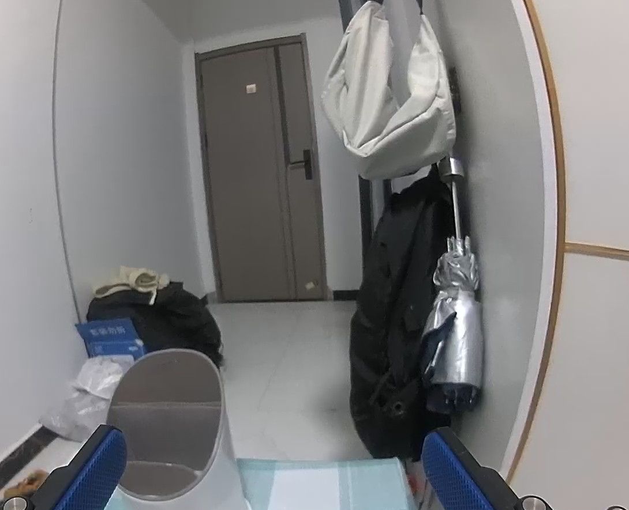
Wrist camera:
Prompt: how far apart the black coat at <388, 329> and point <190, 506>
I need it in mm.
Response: 356 mm.

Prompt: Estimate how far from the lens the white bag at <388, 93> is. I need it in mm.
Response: 493 mm.

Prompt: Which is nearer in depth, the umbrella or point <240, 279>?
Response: The umbrella.

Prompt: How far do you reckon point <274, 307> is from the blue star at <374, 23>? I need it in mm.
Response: Can't see any blue star.

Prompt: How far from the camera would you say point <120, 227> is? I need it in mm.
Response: 1608 mm.

